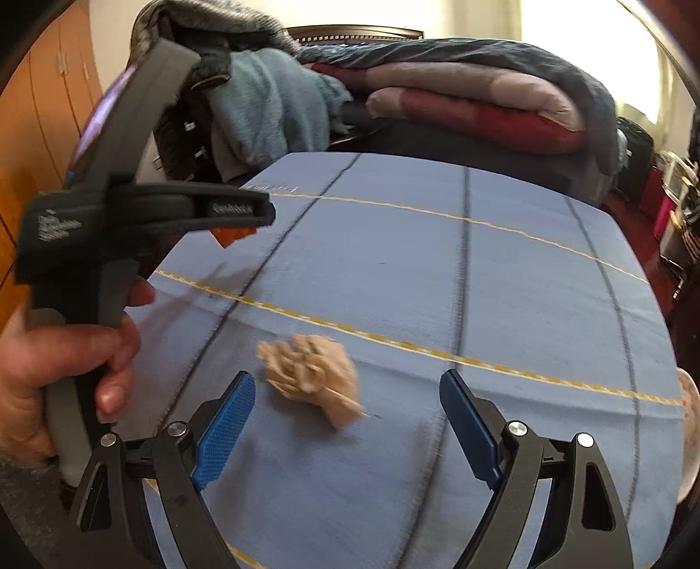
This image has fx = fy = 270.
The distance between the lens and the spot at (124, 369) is 95 mm.
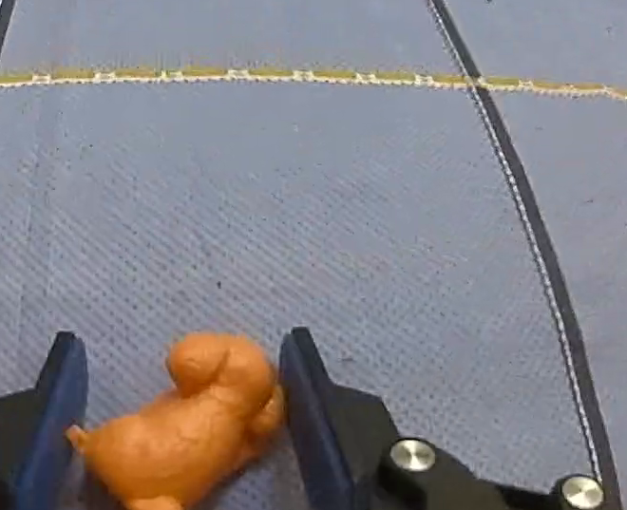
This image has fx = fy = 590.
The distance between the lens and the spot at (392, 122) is 175 mm.
